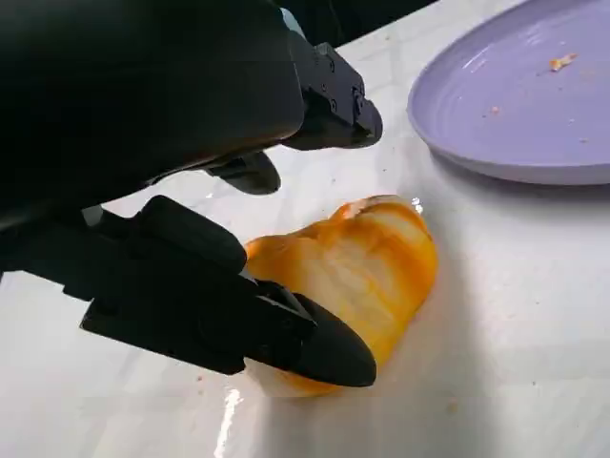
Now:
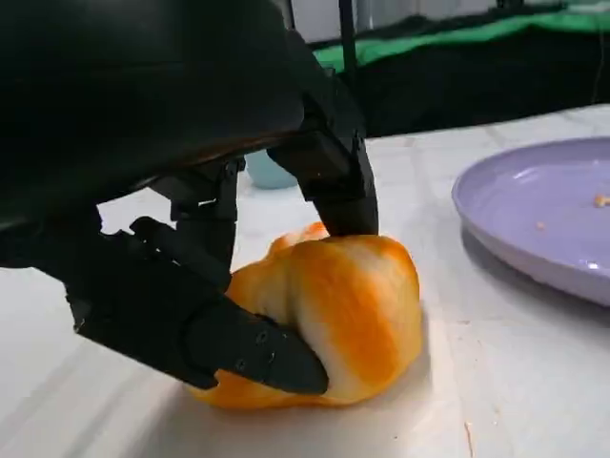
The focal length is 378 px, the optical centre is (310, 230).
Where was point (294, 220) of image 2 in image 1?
[290, 156]
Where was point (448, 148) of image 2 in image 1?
[428, 30]
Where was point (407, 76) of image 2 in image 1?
out of view
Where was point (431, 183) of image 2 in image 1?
[407, 82]
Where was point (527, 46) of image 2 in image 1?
out of view
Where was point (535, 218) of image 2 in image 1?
[491, 102]
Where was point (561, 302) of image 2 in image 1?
[499, 185]
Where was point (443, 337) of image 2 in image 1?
hidden
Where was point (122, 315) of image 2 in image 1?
on the gripper
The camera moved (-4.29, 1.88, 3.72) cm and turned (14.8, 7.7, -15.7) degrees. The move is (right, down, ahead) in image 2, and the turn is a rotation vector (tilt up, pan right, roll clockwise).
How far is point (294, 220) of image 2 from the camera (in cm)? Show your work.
Same point in image 1: (290, 156)
Lens distortion: small
Without the rotation = (290, 156) rotated by (-14.8, -7.7, 15.7) degrees = (247, 244)
Parallax in x = 247 - 294 = -47 px
Pixels from centre = 247 - 310 = -63 px
Depth = (focal length * move right - pixels from centre * move ahead) / parallax = (378 * (-4.29) - (-63) * 3.72) / (-47) = (-1621.62 - (-234.36)) / (-47) = -1387.26 / (-47) = 29.5 cm
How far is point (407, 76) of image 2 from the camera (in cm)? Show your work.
Same point in image 1: out of view, so can't triangulate
Depth: about 72.3 cm
